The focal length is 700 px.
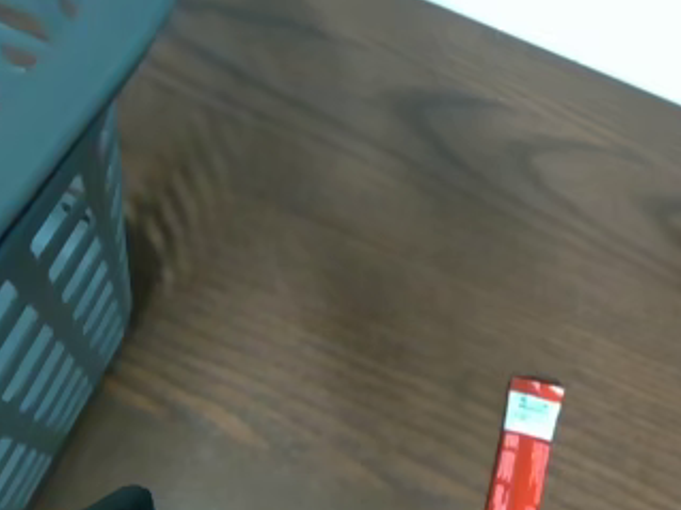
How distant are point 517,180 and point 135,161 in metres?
0.253

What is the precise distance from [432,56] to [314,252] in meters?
0.182

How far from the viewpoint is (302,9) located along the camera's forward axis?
516 mm

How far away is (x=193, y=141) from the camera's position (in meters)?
0.464

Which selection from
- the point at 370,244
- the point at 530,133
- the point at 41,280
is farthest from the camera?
the point at 530,133

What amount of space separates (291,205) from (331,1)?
17.2 centimetres

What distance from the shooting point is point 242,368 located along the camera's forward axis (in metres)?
0.410

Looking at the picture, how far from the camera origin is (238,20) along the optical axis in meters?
0.505

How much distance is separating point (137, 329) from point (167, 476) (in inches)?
3.35

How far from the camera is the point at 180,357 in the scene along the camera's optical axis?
0.409 m

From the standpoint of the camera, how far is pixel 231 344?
0.416 meters

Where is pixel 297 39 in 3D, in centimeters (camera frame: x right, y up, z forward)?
(-2.8, 15.3, 50.6)

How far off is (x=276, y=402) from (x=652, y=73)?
376 millimetres

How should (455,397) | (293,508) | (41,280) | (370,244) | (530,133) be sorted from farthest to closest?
(530,133), (370,244), (455,397), (293,508), (41,280)

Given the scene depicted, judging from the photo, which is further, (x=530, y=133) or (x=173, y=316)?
(x=530, y=133)

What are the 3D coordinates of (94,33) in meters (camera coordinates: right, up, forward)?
(-0.051, 0.047, 0.156)

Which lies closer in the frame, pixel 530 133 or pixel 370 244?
pixel 370 244

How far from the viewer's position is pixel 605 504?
1.311 feet

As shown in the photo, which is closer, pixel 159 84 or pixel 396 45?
pixel 159 84

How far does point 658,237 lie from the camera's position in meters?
0.476

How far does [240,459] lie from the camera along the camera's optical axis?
39.1 centimetres

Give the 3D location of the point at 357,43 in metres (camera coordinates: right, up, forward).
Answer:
(0.014, 0.153, 0.510)

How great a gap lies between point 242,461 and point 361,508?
0.071 meters
